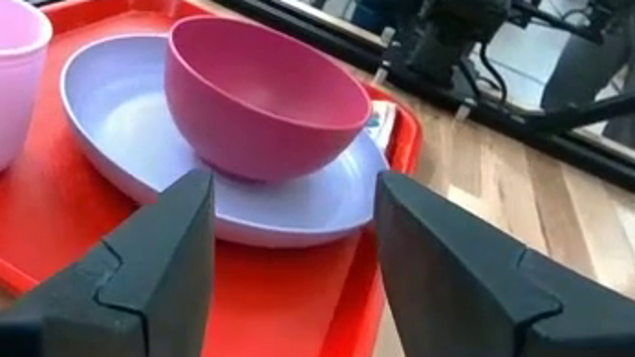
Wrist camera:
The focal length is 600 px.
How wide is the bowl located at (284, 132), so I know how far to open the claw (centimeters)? 12.4
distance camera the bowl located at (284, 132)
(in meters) 0.348
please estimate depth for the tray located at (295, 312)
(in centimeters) 33.3
